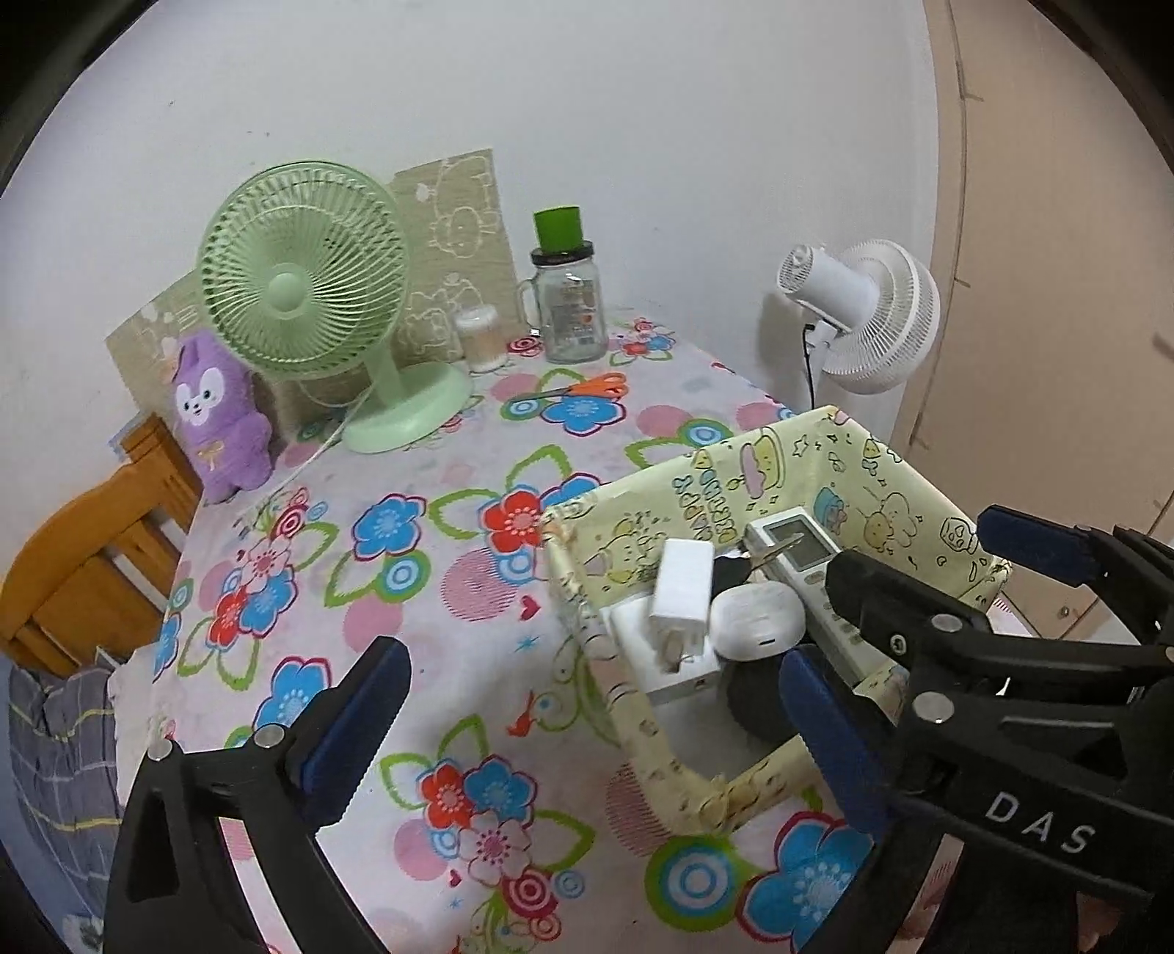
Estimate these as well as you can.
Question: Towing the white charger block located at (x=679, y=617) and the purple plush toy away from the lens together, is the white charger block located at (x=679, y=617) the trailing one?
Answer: yes

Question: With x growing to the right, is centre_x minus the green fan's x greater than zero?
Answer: yes

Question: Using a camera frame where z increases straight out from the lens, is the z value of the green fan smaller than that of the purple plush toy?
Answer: yes

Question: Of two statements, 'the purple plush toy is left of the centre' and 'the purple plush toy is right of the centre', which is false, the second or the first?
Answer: the second

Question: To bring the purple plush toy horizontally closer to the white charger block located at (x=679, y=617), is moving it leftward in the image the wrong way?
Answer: yes

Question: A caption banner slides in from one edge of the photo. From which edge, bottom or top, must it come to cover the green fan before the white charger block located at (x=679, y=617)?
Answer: top

